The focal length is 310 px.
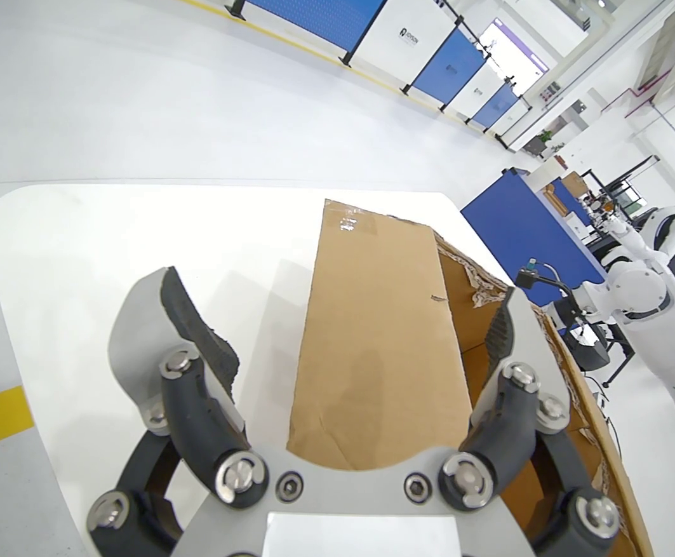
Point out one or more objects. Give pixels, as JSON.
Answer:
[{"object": "box", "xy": [370, 347]}]

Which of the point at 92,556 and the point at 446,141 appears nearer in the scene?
the point at 92,556

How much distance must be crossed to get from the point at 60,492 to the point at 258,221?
0.317m

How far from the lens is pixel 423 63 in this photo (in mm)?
3848

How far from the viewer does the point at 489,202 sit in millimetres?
1135

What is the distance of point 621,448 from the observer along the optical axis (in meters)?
2.254

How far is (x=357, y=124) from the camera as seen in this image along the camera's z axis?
2.601m

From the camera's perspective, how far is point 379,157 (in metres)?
2.483

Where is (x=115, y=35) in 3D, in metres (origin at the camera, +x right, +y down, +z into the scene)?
(-1.091, -1.184, 1.412)

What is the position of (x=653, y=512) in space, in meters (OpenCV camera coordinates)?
(2.428, 1.808, 1.983)

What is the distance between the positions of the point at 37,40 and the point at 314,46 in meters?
2.483

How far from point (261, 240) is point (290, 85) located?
7.648ft

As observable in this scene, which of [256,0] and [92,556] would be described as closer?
[92,556]

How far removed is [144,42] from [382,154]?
1754 millimetres

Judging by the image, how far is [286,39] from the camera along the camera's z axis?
8.918ft

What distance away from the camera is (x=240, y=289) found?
338 millimetres

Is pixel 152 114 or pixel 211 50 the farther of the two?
pixel 211 50

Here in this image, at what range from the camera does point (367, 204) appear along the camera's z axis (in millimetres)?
609
